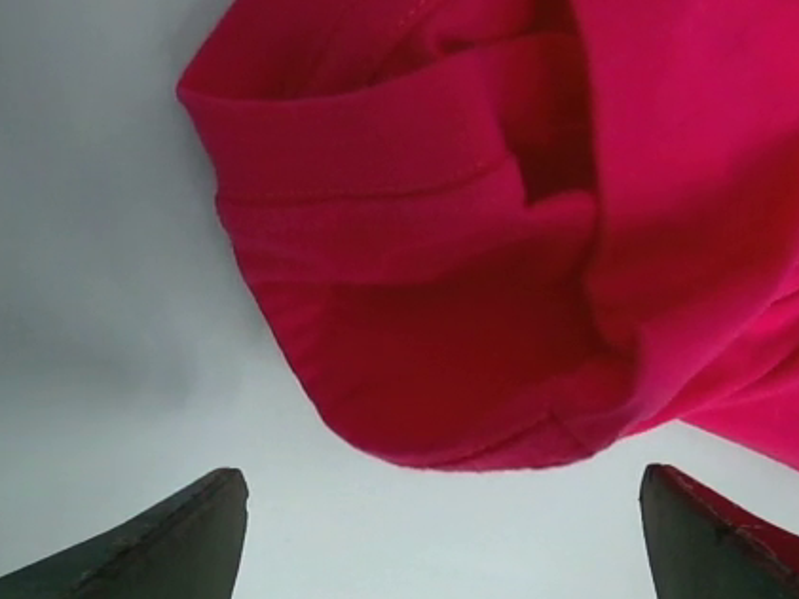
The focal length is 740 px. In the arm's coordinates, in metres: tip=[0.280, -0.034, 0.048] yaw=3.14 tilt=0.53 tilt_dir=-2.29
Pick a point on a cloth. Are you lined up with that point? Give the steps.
Cloth: pixel (568, 192)
Spot straight below the gripper: (436, 477)
Error right in the image ≈ 0.033 m
Error up in the image ≈ 0.052 m
Image right, in the arm's axes = (cos(yaw), sin(yaw)) = (cos(3.14), sin(3.14)) = (-1.000, 0.002)
Image up, in the arm's axes = (-sin(yaw), cos(yaw)) = (-0.002, -1.000)
Move = error right · image right + error up · image up = 0.033 · (-1.000, 0.002) + 0.052 · (-0.002, -1.000) = (-0.033, -0.052) m
Target = tip + move = (0.280, -0.034) + (-0.033, -0.052) = (0.247, -0.086) m
Distance to move = √((-0.033)² + (-0.052)²) = 0.062 m
Lined up (within 0.02 m)? 0.062 ≥ 0.02, so no
